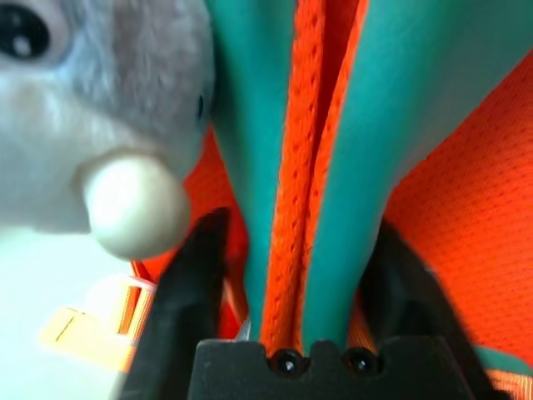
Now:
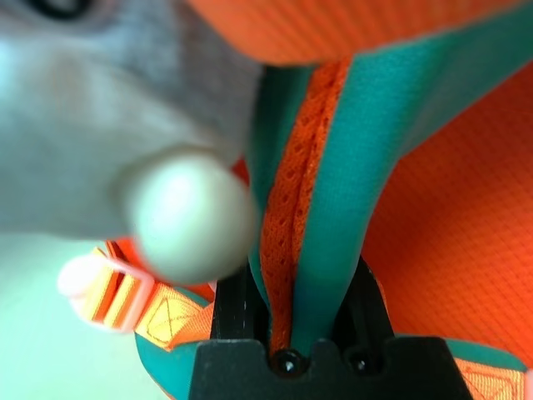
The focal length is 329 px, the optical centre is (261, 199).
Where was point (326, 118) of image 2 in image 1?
moved
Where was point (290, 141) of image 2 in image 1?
moved
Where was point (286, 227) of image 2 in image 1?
moved
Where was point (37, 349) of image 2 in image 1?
out of view
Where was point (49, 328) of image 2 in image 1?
out of view
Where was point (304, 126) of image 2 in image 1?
moved
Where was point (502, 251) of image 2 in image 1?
out of view
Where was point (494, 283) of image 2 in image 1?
out of view
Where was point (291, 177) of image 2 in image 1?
moved
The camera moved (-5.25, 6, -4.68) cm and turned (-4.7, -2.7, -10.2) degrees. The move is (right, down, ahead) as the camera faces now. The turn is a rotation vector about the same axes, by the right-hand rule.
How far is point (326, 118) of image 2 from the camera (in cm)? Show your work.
Same point in image 1: it moved, so can't triangulate
Estimated depth: about 5.9 cm
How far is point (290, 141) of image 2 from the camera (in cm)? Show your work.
Same point in image 1: it moved, so can't triangulate
Estimated depth: about 6.3 cm
